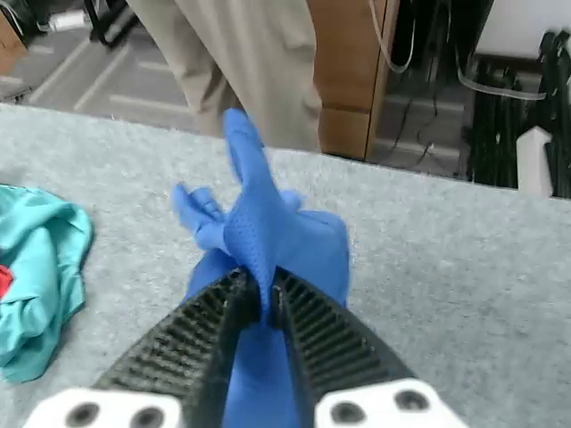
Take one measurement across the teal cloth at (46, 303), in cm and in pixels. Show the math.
Actual size: about 19.2 cm
Endpoints: (46, 193), (46, 368)
Size in pixels = 368 - 193 = 175 px
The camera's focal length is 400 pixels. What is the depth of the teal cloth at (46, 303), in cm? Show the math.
Depth = focal length * actual size / size in pixels = 400 * 19.2 / 175 = 43.9 cm
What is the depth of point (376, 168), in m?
0.460
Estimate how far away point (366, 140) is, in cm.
113.3
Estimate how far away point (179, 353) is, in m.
0.094
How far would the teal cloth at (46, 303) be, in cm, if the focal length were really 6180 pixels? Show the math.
Depth = focal length * actual size / size in pixels = 6180 * 19.2 / 175 = 678.0 cm
